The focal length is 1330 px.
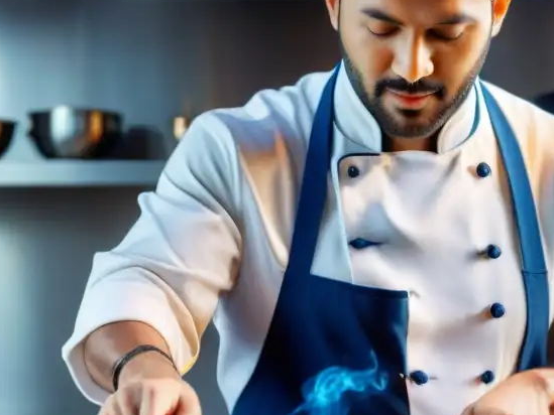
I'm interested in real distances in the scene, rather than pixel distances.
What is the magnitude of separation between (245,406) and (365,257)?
0.93 ft

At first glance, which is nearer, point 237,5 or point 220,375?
point 220,375

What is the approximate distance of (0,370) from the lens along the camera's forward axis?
330 cm

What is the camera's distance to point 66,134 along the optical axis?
3014mm

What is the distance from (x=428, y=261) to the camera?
1.95 metres

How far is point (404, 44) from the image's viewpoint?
5.58ft

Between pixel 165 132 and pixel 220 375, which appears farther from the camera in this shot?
pixel 165 132

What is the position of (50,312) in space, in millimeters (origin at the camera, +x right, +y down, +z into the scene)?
(-557, 261, 3307)

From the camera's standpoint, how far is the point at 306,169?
198 centimetres

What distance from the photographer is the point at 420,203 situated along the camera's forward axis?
197 cm

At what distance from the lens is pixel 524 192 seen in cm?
198

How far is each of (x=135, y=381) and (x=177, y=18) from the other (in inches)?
78.6

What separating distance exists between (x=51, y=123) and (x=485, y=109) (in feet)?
4.13

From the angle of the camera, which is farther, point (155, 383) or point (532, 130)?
point (532, 130)

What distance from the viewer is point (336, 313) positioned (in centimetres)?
192

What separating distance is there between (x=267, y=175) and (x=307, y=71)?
1.34m

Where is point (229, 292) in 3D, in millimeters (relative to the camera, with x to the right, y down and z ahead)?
(-71, 129, 2009)

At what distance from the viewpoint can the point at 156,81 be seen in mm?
3328

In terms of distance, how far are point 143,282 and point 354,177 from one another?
368mm

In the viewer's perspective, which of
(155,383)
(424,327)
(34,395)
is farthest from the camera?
(34,395)

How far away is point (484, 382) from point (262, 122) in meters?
0.51

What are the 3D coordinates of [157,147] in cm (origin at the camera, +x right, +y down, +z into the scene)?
(-29, -15, 332)

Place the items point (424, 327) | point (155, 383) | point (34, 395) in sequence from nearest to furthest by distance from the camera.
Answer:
point (155, 383)
point (424, 327)
point (34, 395)
